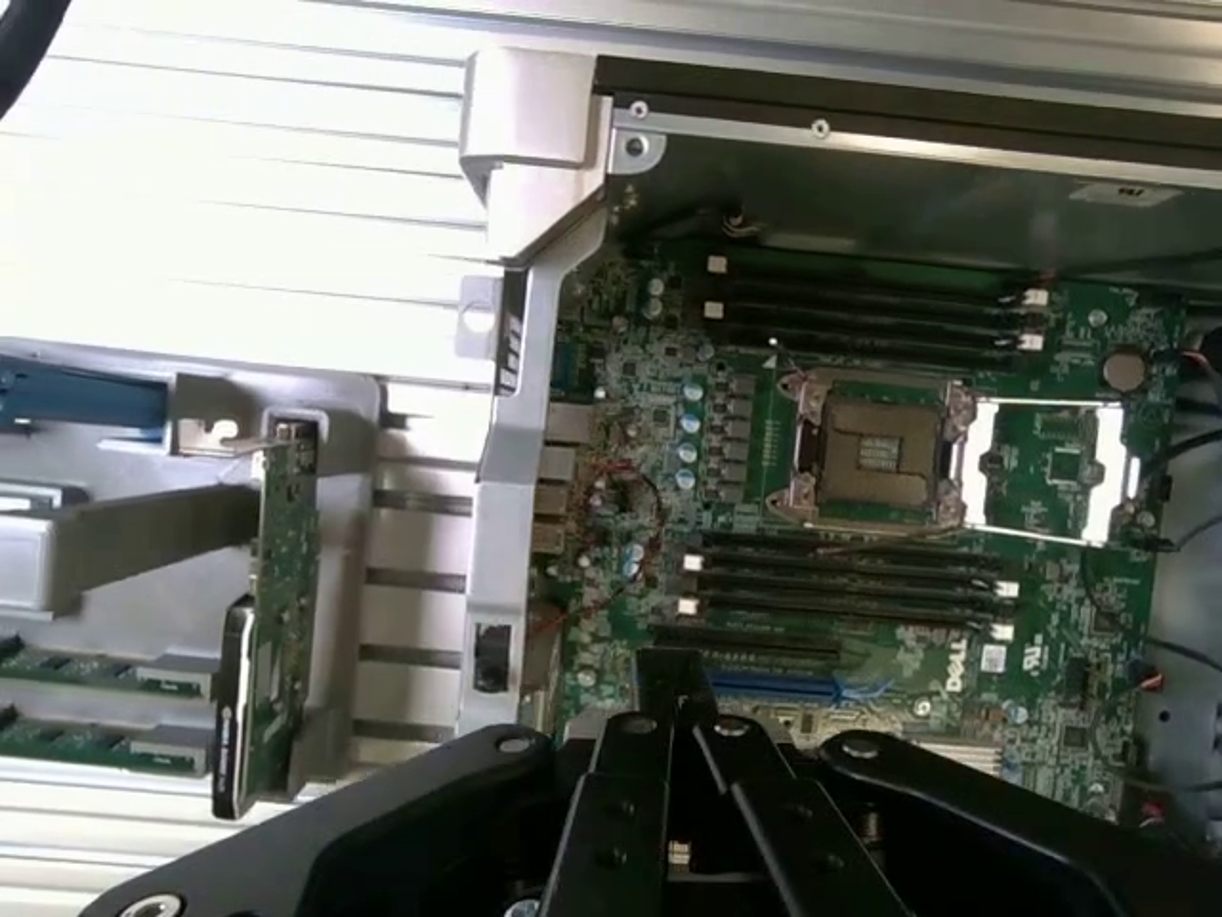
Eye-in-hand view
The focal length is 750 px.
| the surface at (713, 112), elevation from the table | 17 cm |
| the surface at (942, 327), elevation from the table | 2 cm |
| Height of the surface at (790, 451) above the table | 2 cm |
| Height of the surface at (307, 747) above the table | 3 cm |
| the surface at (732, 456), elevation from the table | 2 cm |
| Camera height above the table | 38 cm |
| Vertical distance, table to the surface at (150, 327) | 0 cm |
